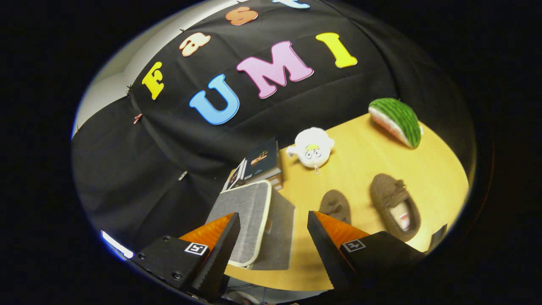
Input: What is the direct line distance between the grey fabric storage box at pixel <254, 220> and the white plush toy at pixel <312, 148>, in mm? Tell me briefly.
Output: I get 369 mm.
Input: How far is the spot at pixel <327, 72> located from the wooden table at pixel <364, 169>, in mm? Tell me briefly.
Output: The distance is about 641 mm.
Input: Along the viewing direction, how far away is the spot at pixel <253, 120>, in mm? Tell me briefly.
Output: Depth: 830 mm.
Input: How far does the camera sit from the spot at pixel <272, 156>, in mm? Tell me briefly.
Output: Estimated at 574 mm.
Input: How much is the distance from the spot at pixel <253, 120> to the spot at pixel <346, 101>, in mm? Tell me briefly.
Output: ~602 mm
